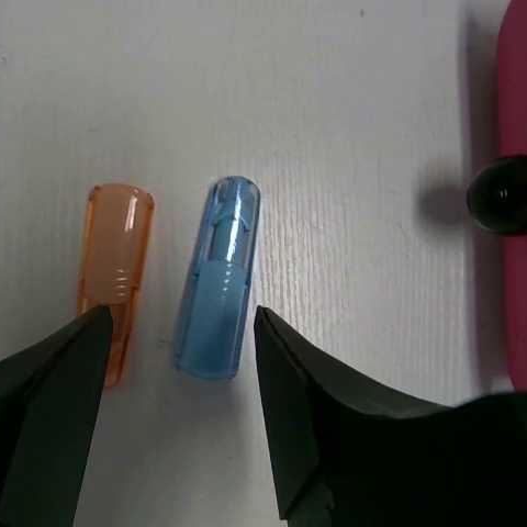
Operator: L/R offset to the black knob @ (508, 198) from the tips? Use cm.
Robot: 11.8 cm to the right
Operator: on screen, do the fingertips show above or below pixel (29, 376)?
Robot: above
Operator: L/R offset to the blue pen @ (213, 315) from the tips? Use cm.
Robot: 1.2 cm to the right
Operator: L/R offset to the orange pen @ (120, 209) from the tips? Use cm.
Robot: 2.7 cm to the left
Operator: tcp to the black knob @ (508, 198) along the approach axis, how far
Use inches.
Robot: roughly 1.5 in
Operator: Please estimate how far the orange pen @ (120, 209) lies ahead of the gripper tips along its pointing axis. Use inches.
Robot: roughly 1.9 in
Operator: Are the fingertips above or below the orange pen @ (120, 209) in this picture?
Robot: below
